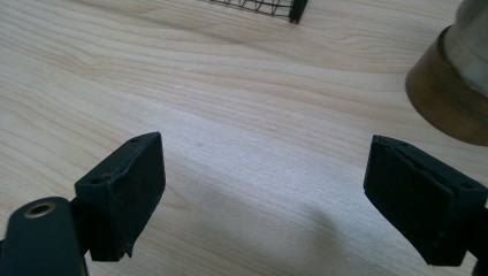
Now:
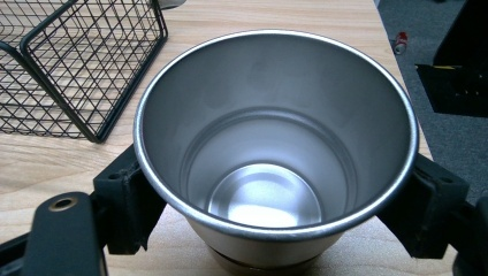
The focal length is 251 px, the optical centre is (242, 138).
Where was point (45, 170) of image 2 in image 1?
[251, 34]
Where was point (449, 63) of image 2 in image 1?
out of view
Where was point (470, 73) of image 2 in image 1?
out of view
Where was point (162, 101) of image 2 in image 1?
out of view
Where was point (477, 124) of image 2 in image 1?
out of view
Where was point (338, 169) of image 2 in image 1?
out of view
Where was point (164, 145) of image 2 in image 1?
out of view
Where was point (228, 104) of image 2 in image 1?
out of view
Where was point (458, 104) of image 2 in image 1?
out of view
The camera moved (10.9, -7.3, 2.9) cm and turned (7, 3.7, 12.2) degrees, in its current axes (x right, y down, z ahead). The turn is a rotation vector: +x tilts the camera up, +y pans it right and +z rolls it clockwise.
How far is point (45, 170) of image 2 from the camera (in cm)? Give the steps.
Same point in image 1: (251, 34)
Lens distortion: small
With the camera's turn undone = (251, 34) rotated by (-7, -3.7, -12.2) degrees = (217, 70)
Parallax in x = 217 − 45 = 172 px
Pixels from centre = 217 − 242 = -25 px
Depth = (focal length × move right − pixels from centre × move ahead) ÷ parallax = (251 × 10.9 − (-25) × 2.9) ÷ 172 = (2735.9 − (-72.5)) ÷ 172 = 2808.4 ÷ 172 = 16.3 cm
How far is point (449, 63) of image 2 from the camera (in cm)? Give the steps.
Same point in image 1: out of view, so can't triangulate
Depth ≈ 101.5 cm
